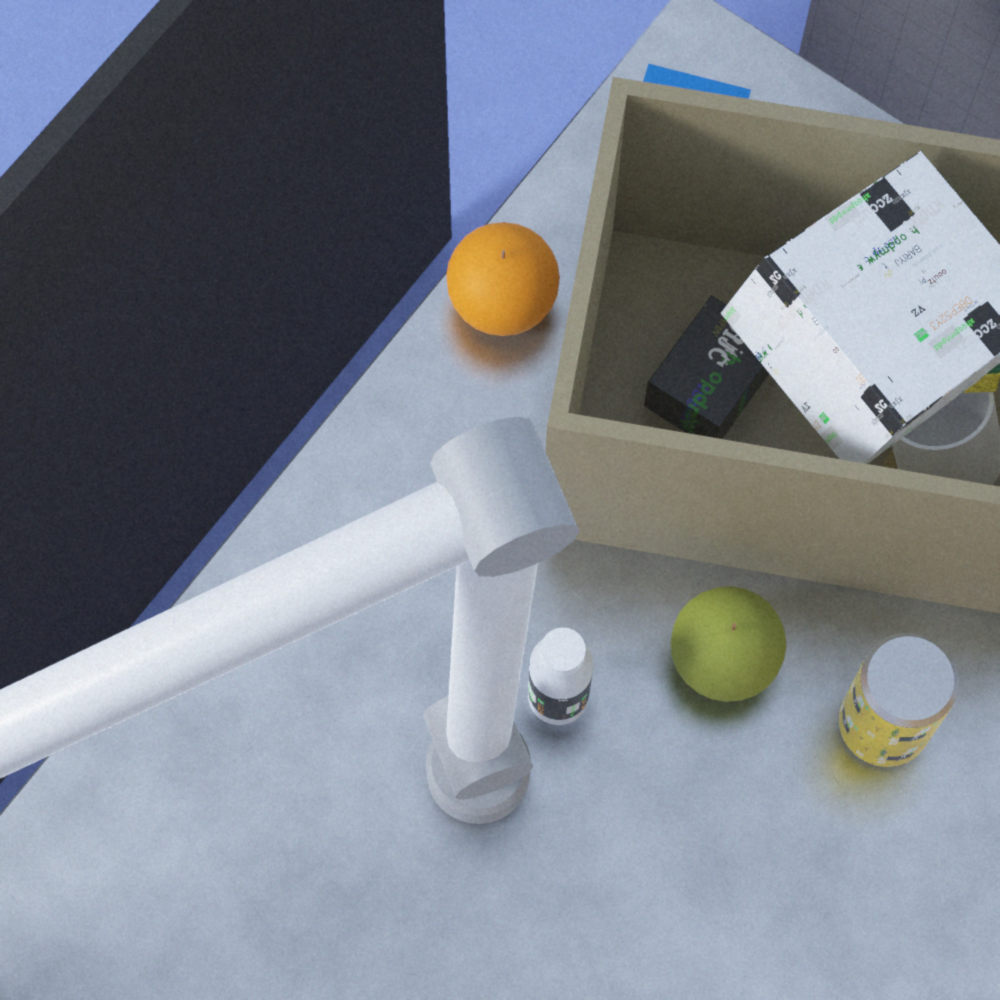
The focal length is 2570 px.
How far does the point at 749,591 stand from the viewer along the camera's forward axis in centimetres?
181.0

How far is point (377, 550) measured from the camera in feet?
4.20

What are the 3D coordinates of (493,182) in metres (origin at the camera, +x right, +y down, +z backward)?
(-0.007, -0.356, -2.884)

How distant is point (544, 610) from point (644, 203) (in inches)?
12.26

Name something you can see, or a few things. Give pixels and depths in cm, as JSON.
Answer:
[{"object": "bottle", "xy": [560, 677], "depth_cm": 174.0}]

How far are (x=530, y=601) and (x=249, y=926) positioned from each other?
0.48m

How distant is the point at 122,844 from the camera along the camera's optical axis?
5.922 feet

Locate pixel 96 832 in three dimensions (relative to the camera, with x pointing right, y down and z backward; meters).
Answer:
(-0.283, 0.234, -1.808)

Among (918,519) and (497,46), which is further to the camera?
(497,46)

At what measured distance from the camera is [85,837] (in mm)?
1807

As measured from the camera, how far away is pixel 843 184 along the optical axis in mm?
1820

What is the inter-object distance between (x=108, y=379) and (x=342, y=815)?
1.884 ft

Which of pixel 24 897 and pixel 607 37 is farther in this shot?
pixel 607 37

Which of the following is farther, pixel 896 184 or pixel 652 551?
pixel 652 551

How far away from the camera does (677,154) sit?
1.82m

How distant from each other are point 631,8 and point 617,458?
4.475ft

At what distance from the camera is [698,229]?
6.331ft

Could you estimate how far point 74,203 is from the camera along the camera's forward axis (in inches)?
76.60
